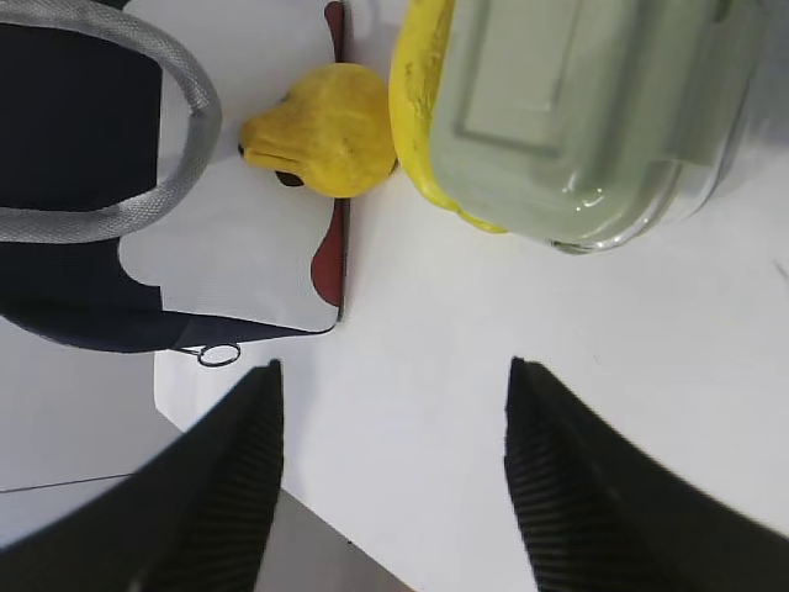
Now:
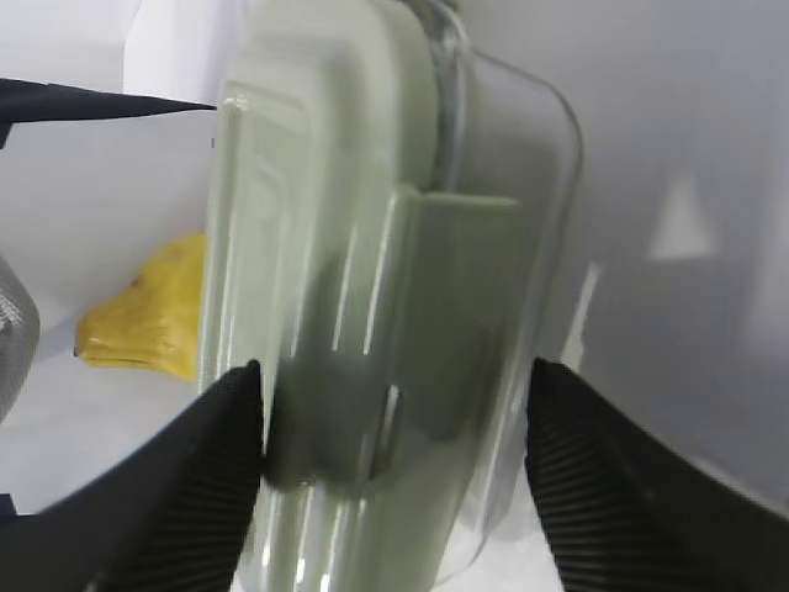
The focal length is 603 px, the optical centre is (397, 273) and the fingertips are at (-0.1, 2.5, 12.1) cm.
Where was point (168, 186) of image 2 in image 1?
[292, 39]
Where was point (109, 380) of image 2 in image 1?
[251, 191]
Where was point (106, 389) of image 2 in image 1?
[249, 199]
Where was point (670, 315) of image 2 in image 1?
out of view
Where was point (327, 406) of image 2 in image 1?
out of view
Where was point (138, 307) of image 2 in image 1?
[293, 112]
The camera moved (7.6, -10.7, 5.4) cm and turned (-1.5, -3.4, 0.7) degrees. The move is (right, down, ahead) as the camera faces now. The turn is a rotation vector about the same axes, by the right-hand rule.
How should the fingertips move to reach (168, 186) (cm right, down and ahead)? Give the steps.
In image 1: (292, 39)
Lens distortion: small
Corrected for the turn = (292, 39) rotated by (1.5, 3.4, -0.7) degrees = (325, 24)
Shift in y = 24 − 186 = -162 px
Pixels from centre = 24 − 273 = -249 px
Depth = (focal length × move down − pixels from centre × move ahead) / shift = (603 × (-10.7) − (-249) × 5.4) / (-162) = (-6452.1 − (-1344.6)) / (-162) = -5107.5 / (-162) = 31.5 cm
Right of the camera = (x − centre x) × depth / focal length = (168 − 397) × 31.5 / 603 = -12.0 cm
Down from the camera = (y − centre y) × depth / focal length = (186 − 273) × 31.5 / 603 = -4.5 cm
From the fingertips = (right, down, depth) − fingertips = (-12.0, -4.5, 31.5) − (-0.1, 2.5, 12.1) = (-11.9, -7.0, 19.4) cm
Between the fingers? no
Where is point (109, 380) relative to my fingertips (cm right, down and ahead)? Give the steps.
In image 1: (251, 191)
Lens distortion: small
Corrected for the turn = (251, 191) rotated by (1.5, 3.4, -0.7) degrees = (287, 178)
Shift in y = 178 − 380 = -202 px
Pixels from centre = 178 − 273 = -95 px
Depth = (focal length × move down − pixels from centre × move ahead) / shift = (603 × (-10.7) − (-95) × 5.4) / (-202) = (-6452.1 − (-513)) / (-202) = -5939.1 / (-202) = 29.4 cm
Right of the camera = (x − centre x) × depth / focal length = (109 − 397) × 29.4 / 603 = -14.0 cm
Down from the camera = (y − centre y) × depth / focal length = (380 − 273) × 29.4 / 603 = 5.2 cm
From the fingertips = (right, down, depth) − fingertips = (-14.0, 5.2, 29.4) − (-0.1, 2.5, 12.1) = (-13.9, 2.7, 17.3) cm
Between the fingers? no
